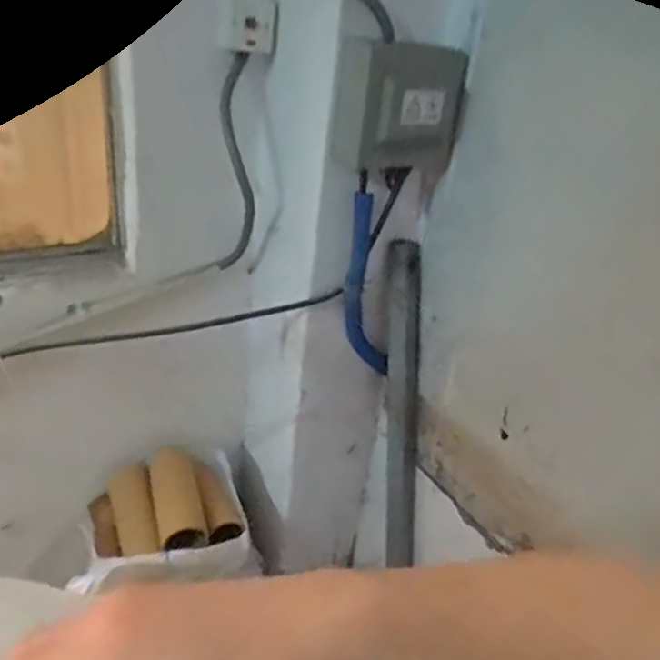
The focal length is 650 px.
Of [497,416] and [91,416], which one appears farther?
[91,416]

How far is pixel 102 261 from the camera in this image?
1.219 metres

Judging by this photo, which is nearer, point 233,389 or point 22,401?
point 22,401

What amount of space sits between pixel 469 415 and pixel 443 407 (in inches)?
2.41

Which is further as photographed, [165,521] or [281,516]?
[281,516]

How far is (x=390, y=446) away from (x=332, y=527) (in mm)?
238

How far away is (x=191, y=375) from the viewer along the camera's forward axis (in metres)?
1.291

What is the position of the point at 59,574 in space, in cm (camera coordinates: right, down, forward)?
(-53.5, 48.3, 127.6)

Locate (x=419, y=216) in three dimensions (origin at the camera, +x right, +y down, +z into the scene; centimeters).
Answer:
(16.2, -20.5, 117.0)

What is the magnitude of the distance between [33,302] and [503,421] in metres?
0.846

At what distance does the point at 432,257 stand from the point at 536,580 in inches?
33.51

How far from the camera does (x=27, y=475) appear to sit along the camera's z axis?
1.217 metres

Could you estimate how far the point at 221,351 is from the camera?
1.271 m

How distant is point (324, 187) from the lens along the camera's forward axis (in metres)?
1.081

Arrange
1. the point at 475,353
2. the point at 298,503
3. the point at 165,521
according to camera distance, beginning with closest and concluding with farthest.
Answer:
the point at 475,353 < the point at 165,521 < the point at 298,503

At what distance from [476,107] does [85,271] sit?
743 millimetres

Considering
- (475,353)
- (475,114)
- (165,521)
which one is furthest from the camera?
(165,521)

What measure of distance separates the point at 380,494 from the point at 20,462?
71.6cm

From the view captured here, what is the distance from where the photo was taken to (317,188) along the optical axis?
1093 mm

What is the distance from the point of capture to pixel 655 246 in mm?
595

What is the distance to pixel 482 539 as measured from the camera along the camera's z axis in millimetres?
1195

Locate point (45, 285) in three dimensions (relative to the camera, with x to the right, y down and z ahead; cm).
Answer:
(-50.8, -7.9, 115.1)

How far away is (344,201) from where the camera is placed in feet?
3.521
